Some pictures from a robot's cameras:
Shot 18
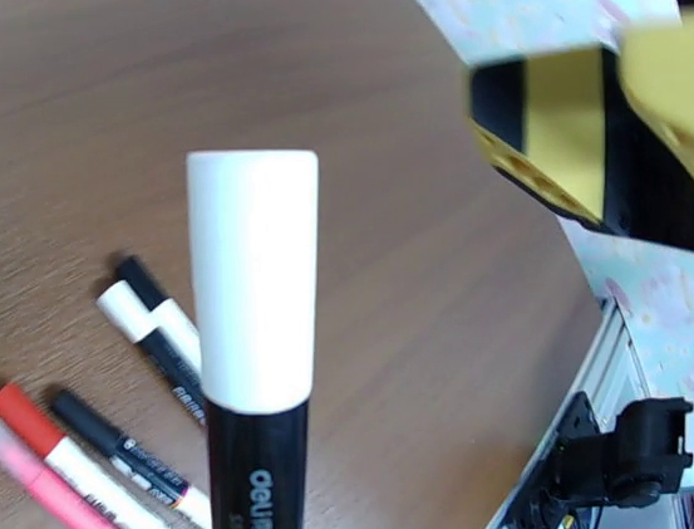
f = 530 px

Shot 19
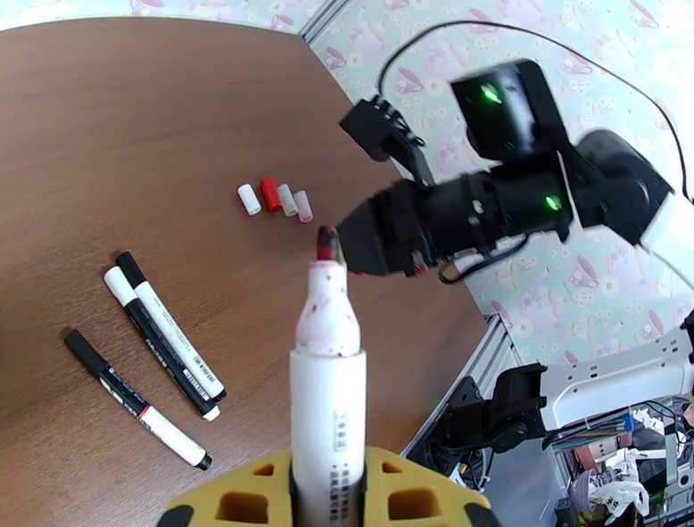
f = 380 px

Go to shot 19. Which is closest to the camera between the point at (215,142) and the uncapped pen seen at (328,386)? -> uncapped pen seen at (328,386)
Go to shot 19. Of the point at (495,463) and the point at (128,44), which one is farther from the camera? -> point at (495,463)
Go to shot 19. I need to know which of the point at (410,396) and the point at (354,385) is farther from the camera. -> point at (410,396)
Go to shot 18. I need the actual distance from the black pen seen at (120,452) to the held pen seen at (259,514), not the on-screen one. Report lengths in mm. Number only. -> 196
